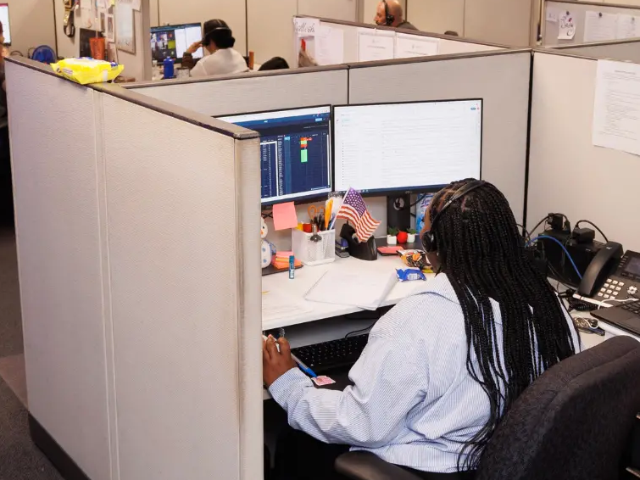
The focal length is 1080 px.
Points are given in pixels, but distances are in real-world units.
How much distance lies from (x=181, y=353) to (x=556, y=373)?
76cm

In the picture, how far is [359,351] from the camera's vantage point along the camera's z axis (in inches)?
97.8

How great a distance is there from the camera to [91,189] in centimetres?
237

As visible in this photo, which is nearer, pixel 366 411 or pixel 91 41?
pixel 366 411

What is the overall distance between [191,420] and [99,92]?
2.33ft

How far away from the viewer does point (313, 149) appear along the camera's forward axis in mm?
2749

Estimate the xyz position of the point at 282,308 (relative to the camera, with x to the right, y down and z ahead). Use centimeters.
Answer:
(-9, 15, 244)

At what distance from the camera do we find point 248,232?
186cm

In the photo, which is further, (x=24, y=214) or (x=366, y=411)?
(x=24, y=214)

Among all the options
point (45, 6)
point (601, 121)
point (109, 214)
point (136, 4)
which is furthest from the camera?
point (45, 6)

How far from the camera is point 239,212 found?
72.8 inches

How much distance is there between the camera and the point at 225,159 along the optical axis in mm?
1847

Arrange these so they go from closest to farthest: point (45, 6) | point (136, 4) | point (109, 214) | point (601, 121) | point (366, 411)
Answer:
point (366, 411) < point (109, 214) < point (601, 121) < point (136, 4) < point (45, 6)

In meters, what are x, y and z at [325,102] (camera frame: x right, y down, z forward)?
(0.01, -0.35, 2.77)

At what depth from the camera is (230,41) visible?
5.23 metres

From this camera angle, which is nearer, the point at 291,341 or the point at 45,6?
the point at 291,341

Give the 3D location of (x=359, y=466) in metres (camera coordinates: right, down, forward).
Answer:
(0.07, 0.40, 1.90)

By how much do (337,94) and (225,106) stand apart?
338 millimetres

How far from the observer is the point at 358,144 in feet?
9.23

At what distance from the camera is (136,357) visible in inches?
90.3

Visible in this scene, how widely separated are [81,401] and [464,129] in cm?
122

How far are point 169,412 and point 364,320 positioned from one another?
0.65 meters

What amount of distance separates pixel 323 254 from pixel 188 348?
0.78m
